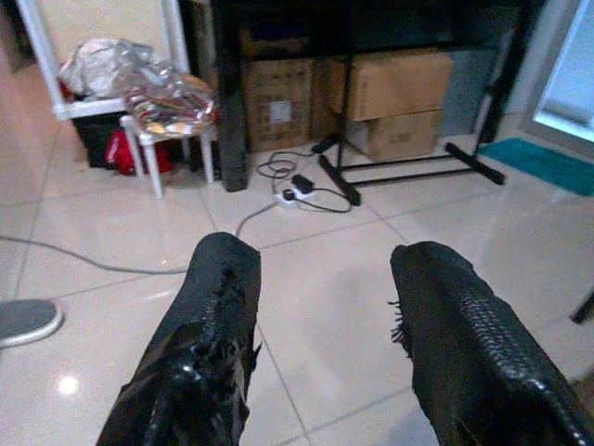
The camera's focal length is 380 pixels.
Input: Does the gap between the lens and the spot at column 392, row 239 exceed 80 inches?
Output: No
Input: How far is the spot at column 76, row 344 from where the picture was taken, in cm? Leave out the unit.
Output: 87.5
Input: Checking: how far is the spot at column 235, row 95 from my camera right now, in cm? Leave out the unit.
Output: 123.0
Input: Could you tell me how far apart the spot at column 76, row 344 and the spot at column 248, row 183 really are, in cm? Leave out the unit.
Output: 78.1
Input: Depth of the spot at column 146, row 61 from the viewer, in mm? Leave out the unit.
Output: 1243
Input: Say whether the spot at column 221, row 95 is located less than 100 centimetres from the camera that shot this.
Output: No
